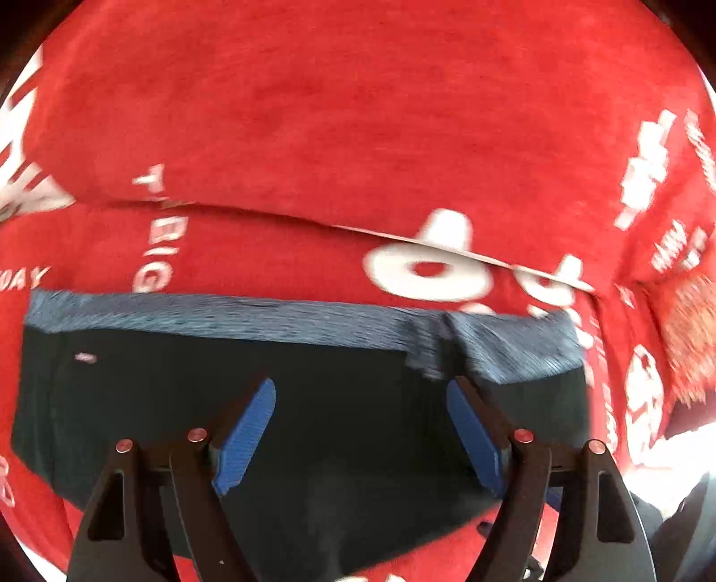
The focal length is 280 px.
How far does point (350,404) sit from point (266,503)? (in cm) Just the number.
9.1
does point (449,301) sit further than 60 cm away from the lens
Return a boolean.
false
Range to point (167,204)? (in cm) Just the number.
20.9
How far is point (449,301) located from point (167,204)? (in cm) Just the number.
29.3
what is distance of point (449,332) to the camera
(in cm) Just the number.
20.2
